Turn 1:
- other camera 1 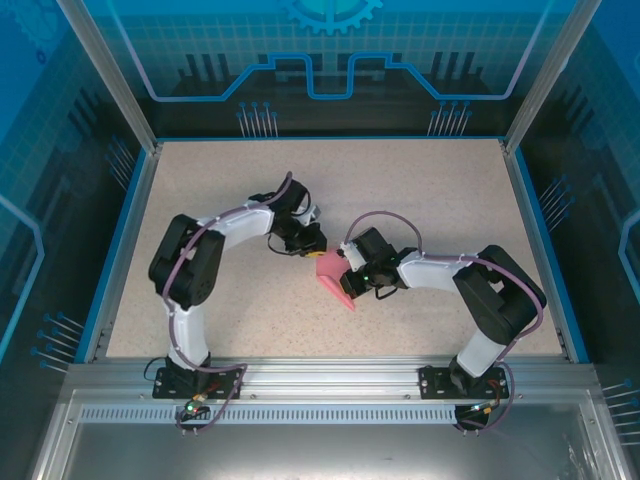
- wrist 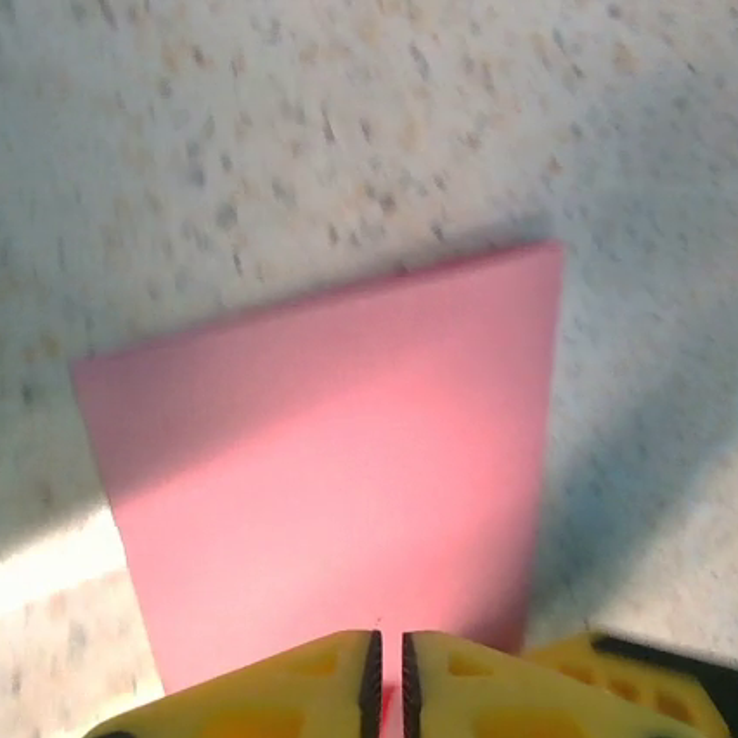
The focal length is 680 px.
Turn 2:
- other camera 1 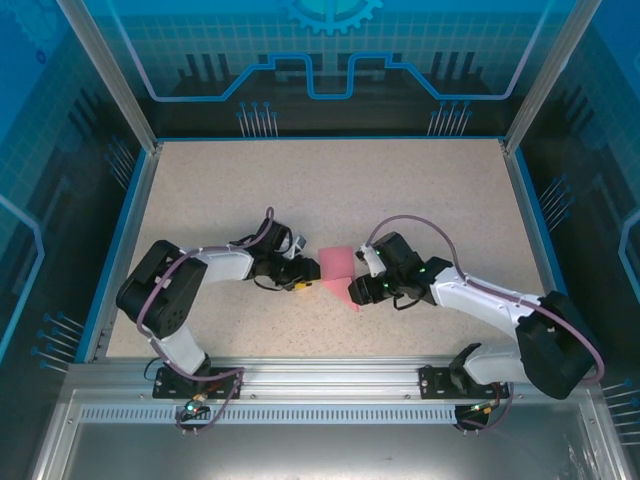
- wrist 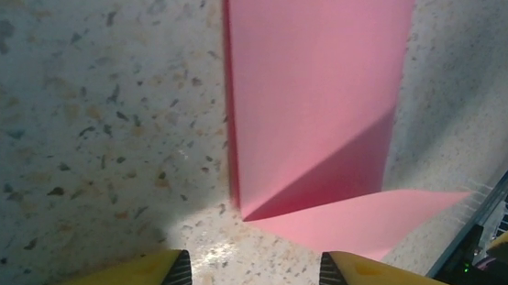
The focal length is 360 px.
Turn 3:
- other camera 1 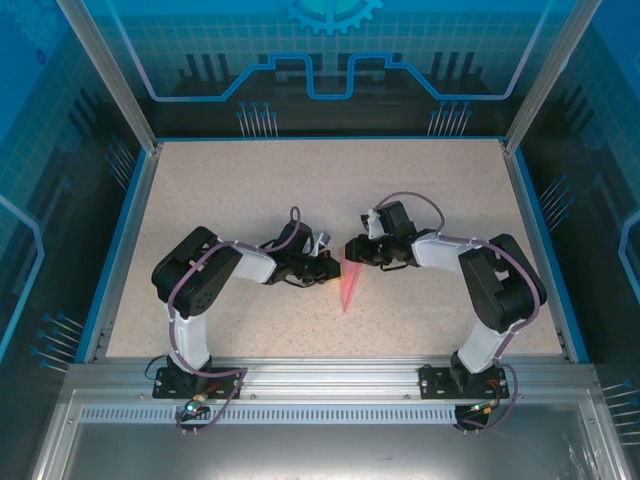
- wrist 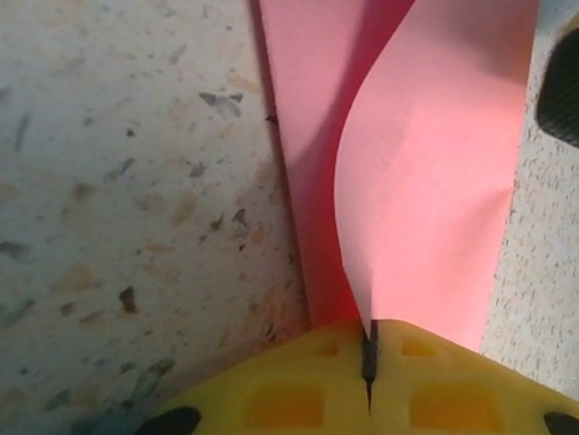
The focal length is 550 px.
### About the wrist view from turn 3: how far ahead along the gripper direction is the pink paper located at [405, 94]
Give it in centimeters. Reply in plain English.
3 cm more.

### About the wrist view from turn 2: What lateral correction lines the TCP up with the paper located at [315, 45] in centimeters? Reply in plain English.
Approximately 2 cm to the right.

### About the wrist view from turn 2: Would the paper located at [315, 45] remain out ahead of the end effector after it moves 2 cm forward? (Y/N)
Y

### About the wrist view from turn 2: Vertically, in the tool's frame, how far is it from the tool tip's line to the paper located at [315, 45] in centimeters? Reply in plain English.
About 5 cm up.

